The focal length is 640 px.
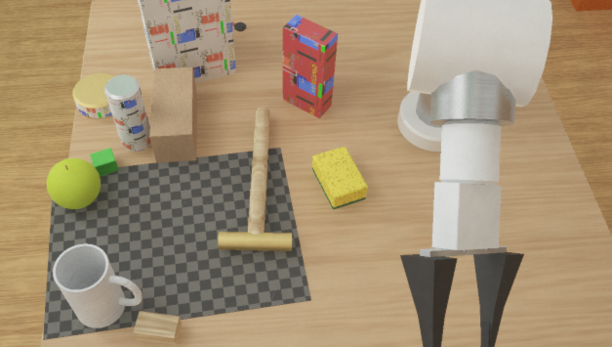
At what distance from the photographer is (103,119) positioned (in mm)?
1112

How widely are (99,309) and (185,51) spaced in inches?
18.87

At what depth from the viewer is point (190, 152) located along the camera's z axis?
1.044 metres

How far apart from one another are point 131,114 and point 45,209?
3.725 feet

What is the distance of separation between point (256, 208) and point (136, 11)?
1.837 feet

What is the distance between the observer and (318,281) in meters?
0.936

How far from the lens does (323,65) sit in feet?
3.361

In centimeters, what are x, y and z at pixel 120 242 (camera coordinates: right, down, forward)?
(-28.3, 10.6, 96.3)

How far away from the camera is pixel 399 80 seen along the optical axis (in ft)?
3.905

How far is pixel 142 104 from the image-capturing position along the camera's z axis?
39.76 inches

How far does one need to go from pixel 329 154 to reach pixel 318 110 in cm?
11.3

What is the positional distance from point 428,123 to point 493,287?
0.515 m

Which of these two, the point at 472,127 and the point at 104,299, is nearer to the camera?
the point at 472,127

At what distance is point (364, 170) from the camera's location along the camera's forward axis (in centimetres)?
106.2

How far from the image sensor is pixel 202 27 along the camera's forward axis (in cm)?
107.9

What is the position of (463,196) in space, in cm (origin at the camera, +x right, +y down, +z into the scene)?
(13.5, 2.0, 55.1)

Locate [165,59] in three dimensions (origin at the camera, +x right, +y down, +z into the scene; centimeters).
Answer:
(-24.4, -19.8, 110.2)

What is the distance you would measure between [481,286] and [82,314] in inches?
20.92

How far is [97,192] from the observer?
0.977 metres
